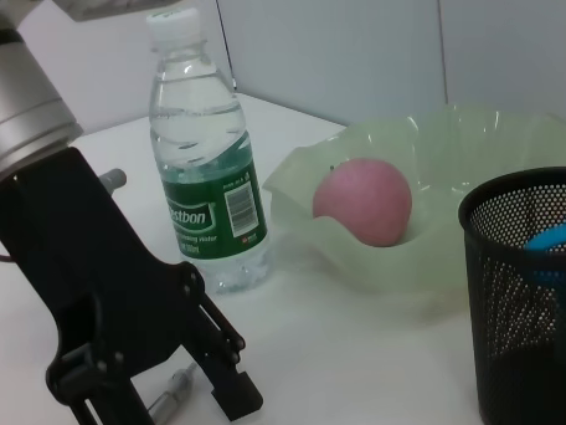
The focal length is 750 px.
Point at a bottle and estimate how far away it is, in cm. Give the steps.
Pixel: (199, 136)
Endpoints: (156, 163), (250, 139)
Size in the image = sqrt((250 - 156)^2 + (163 - 139)^2) = 97 px
Real size: about 5.9 cm
Distance from the camera = focal length * real size / size in the image = 750 * 5.9 / 97 = 45.6 cm
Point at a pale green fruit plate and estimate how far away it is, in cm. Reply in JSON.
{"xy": [447, 150], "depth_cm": 57.3}
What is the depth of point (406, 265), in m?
0.424
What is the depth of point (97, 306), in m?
0.294
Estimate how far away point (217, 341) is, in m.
0.357
